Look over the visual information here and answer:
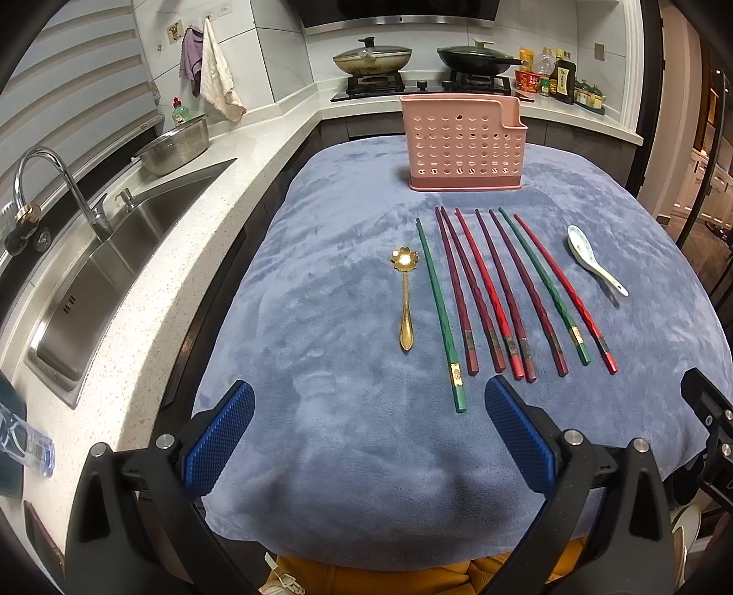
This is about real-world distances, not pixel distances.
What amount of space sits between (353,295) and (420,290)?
0.065 metres

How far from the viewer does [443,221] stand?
343 millimetres

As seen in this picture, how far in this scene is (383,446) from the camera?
0.183 metres

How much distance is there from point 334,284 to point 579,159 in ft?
2.130

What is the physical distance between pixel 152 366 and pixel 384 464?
23.1cm

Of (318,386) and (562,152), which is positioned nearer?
(318,386)

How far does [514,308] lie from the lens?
24.1 cm

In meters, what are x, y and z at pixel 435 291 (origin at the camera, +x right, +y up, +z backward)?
(0.066, 0.005, -0.267)

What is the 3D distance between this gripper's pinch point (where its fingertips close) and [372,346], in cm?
11.0

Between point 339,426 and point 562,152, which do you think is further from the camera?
point 562,152

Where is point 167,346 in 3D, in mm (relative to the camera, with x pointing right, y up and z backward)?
(-207, -51, -236)

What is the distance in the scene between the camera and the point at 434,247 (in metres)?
0.311

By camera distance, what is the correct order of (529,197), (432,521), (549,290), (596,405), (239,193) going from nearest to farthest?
(432,521) < (596,405) < (549,290) < (529,197) < (239,193)

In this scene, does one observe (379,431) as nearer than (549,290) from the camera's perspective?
Yes

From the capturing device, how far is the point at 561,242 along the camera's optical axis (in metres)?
0.289

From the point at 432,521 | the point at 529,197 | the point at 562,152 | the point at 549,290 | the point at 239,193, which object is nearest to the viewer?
the point at 432,521

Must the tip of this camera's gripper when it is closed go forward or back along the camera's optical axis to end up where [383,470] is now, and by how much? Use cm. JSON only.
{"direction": "forward", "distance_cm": 3.9}

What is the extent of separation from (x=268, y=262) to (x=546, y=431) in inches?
13.57

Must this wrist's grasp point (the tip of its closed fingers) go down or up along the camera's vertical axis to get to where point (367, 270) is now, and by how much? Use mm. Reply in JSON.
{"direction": "up", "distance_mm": 62}

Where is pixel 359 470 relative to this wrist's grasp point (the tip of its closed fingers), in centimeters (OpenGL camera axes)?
(-0.5, -8.8, -4.1)

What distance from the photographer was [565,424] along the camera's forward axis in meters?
0.164

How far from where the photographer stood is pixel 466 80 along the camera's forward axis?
846 millimetres

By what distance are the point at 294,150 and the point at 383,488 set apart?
2.180ft

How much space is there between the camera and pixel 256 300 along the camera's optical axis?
0.969 ft

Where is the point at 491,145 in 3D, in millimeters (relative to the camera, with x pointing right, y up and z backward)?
(178, 217, -335)

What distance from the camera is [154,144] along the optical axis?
1.785 feet

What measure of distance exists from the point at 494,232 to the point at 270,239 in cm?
30.4
